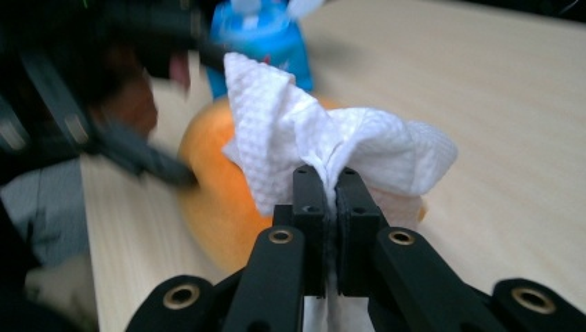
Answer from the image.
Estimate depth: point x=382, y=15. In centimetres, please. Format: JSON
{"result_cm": 50.4}
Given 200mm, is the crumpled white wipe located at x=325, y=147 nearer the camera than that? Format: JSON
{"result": true}
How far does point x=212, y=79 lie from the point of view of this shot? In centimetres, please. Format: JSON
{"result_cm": 31.0}
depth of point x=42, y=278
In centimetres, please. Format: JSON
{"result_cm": 32.2}
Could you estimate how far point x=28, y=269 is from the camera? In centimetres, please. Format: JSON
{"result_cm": 37.6}
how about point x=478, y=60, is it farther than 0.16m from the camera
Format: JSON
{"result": true}
